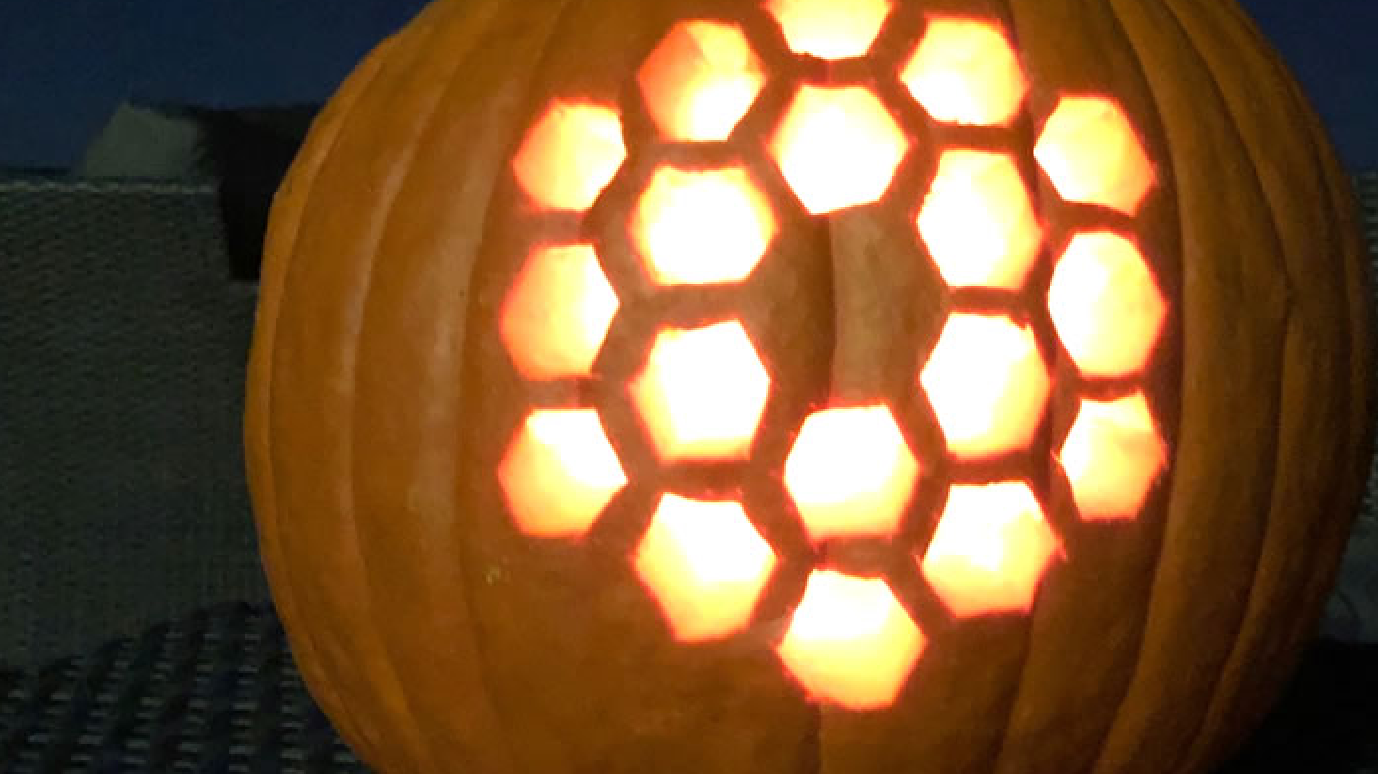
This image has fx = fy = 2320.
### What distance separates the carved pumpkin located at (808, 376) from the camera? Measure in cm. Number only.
55.8

